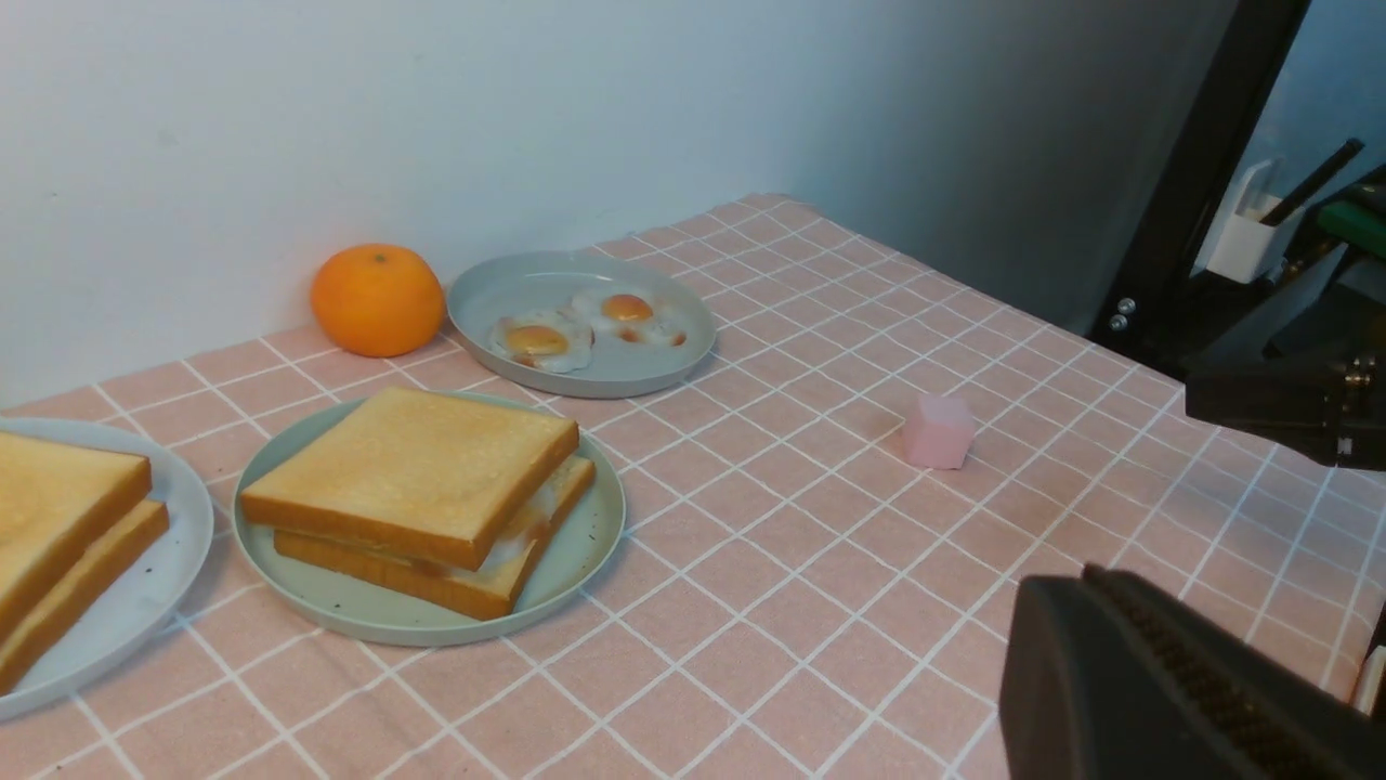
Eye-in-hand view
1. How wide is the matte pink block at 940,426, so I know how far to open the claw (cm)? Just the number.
4.7
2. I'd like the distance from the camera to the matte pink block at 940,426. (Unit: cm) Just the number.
66.2
